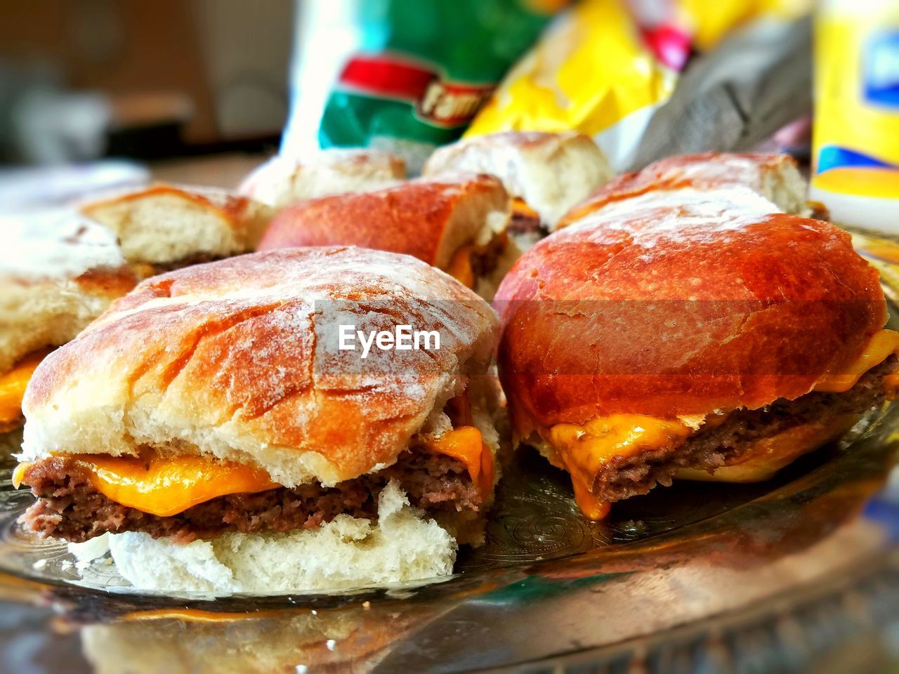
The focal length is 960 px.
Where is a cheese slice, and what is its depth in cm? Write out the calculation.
Pixel: (228, 477)
Opposite edges: (16, 487), (491, 455)
Span in pixels = √((491 − 16)² + (487 − 455)²) = 476 px
Actual span ≈ 7.7 cm
Depth = focal length × actual span / span in pixels = 960 × 7.7 / 476 = 15.5 cm
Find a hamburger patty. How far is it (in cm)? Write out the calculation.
Pixel: (241, 509)
Opposite edges: (22, 516), (475, 491)
Span in pixels = √((475 − 22)² + (516 − 491)²) = 454 px
Actual span ≈ 7.5 cm
Depth = focal length × actual span / span in pixels = 960 × 7.5 / 454 = 15.9 cm
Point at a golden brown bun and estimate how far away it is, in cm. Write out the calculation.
Pixel: (263, 366)
Opposite edges: (26, 398), (494, 333)
Span in pixels = √((494 − 26)² + (398 − 333)²) = 472 px
Actual span ≈ 7.6 cm
Depth = focal length × actual span / span in pixels = 960 × 7.6 / 472 = 15.5 cm
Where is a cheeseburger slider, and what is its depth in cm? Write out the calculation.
Pixel: (272, 423)
Opposite edges: (21, 456), (491, 398)
Span in pixels = √((491 − 21)² + (456 − 398)²) = 474 px
Actual span ≈ 7.8 cm
Depth = focal length × actual span / span in pixels = 960 × 7.8 / 474 = 15.8 cm
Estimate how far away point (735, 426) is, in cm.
16.2
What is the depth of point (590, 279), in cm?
17.3
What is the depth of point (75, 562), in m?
0.172
